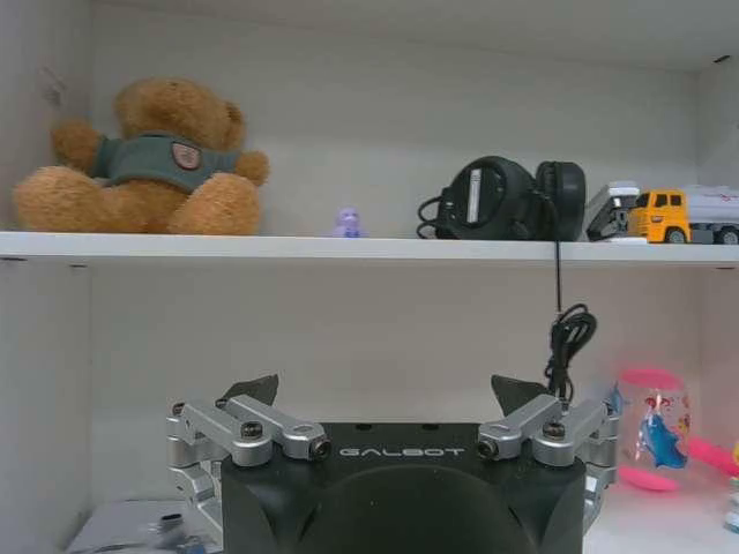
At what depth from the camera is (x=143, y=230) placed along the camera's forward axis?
0.46 metres

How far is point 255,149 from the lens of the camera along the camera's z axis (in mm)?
621

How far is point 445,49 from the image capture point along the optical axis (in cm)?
68.0

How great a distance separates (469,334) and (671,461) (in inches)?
12.72

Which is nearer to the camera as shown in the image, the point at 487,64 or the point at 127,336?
the point at 127,336

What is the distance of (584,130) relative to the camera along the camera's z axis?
73.6 centimetres

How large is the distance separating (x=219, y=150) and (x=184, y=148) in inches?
2.74

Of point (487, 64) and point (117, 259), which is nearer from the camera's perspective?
point (117, 259)

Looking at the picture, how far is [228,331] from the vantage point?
0.61m

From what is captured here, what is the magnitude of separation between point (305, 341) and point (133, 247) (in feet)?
1.02

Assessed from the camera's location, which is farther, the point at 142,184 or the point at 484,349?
the point at 484,349

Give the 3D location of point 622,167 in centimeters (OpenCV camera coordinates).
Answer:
(43.1, -19.1, 75.2)

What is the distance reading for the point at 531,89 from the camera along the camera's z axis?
71.3cm

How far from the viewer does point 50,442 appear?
0.47 metres

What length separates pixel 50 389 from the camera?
466mm

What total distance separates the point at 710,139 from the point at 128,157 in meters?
0.89

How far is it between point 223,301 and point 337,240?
274mm

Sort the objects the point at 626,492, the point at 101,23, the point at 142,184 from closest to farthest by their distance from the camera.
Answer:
the point at 142,184 → the point at 101,23 → the point at 626,492

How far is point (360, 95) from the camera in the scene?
65.3 centimetres

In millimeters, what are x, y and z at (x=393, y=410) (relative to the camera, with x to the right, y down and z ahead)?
(40, 190, 663)

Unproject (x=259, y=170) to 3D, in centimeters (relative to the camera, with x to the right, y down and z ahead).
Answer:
(-12.5, -13.0, 52.7)

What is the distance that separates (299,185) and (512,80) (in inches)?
14.84

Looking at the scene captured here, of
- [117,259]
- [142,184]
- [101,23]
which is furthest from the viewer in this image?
[101,23]
